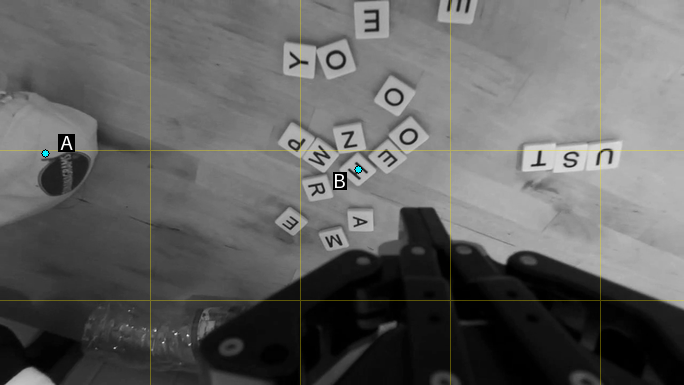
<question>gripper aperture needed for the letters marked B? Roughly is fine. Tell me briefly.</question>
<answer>The letters marked B has a width of 19 millimetres.</answer>
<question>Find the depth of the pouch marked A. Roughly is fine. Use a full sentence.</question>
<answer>The pouch marked A has a depth from the camera of 235 millimetres.</answer>
